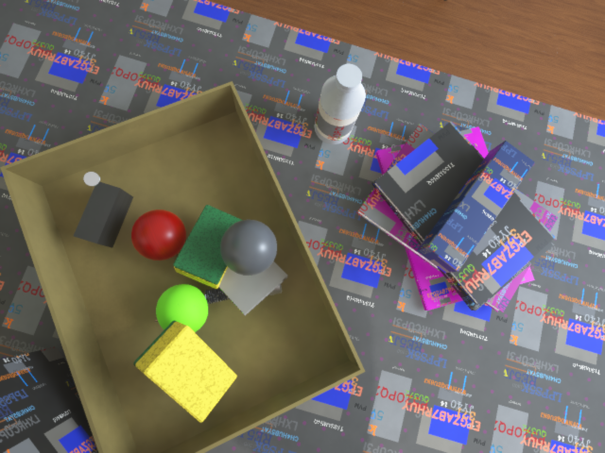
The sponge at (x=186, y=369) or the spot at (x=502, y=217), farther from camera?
The spot at (x=502, y=217).
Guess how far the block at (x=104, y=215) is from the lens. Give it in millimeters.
475 mm.
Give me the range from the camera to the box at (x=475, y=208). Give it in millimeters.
467 mm.
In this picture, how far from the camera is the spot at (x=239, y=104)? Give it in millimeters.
485 mm.
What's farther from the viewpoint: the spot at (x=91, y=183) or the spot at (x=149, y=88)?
The spot at (x=149, y=88).
